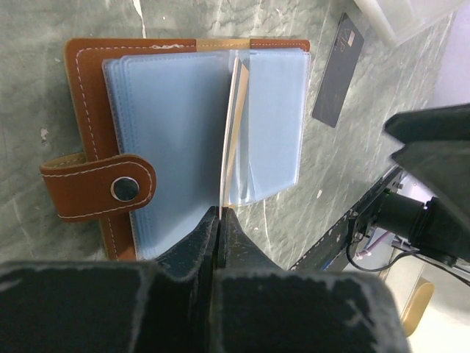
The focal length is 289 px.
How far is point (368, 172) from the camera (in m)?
0.409
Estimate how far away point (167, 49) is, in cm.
11.7
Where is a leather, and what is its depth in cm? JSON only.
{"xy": [80, 73], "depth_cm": 9.6}
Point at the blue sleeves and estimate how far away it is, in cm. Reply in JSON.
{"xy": [168, 124], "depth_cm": 11.7}
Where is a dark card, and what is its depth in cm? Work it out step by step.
Location: (338, 69)
Endpoints: (323, 123), (354, 24)
Span in pixels = √((354 - 323)² + (123 - 24)²) = 104 px
Actual span ≈ 8.7 cm
Depth = focal length × actual span / span in pixels = 289 × 8.7 / 104 = 24.2 cm
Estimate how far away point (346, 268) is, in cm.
47.6
